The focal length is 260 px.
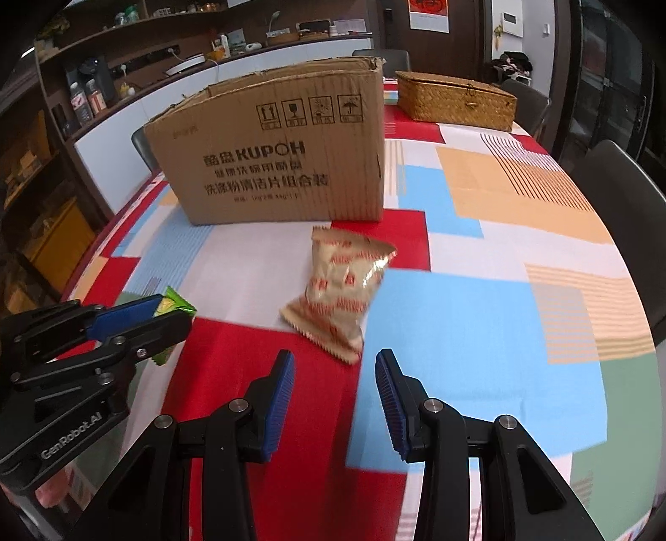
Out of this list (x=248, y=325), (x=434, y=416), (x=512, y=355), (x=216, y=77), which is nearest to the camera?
(x=434, y=416)

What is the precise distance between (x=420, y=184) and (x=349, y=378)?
0.244 meters

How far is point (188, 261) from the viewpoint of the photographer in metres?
0.260

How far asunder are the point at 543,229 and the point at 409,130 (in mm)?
300

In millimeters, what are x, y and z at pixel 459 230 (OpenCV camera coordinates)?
(128, -42, 241)

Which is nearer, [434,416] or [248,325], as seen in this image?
[434,416]

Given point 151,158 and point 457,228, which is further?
point 151,158

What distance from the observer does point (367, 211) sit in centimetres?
24.7

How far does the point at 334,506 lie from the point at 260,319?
0.150m

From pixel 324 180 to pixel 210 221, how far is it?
15.5 centimetres

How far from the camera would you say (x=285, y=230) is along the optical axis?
26.7 cm

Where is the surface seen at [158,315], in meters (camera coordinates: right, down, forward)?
(-0.101, 0.024, 0.124)

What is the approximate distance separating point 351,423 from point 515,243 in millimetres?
232

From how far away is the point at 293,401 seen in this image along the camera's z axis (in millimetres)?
158

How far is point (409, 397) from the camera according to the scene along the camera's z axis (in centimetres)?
7.9

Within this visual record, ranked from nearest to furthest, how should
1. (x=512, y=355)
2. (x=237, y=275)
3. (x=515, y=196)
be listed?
(x=512, y=355)
(x=237, y=275)
(x=515, y=196)

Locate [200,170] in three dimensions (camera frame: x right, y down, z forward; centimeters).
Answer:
(-13.3, -10.3, 22.5)

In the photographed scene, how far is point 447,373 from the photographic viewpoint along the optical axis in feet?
0.510

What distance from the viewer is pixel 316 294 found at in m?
0.170

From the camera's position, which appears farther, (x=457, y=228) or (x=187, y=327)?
(x=457, y=228)

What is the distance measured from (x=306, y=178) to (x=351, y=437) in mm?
209

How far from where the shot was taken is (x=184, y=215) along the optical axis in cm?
32.6

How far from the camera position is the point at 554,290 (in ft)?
0.591
